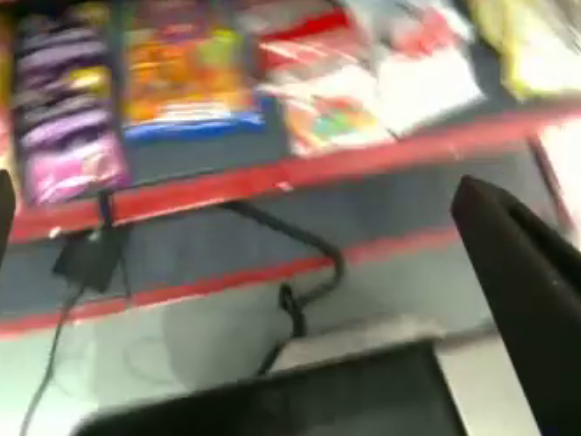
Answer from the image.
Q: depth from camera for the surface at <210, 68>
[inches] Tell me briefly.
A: From where the picture was taken, the surface at <210, 68> is about 26 in away.
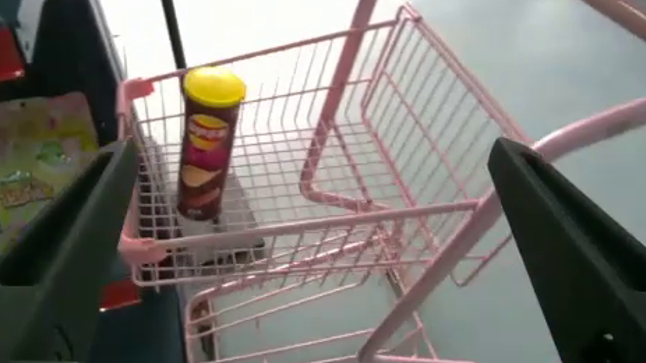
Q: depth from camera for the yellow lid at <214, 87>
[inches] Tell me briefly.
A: From where the picture was taken, the yellow lid at <214, 87> is about 19 in away.
